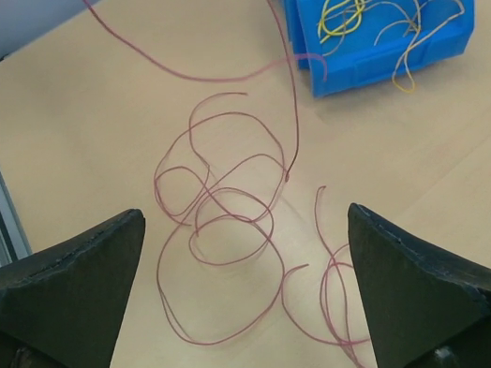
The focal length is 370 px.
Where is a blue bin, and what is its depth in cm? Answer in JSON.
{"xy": [378, 66], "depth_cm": 34.3}
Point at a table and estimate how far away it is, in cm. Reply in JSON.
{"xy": [96, 127], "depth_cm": 42.1}
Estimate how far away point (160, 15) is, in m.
0.497
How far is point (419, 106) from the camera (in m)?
0.362
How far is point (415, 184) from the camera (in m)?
0.325
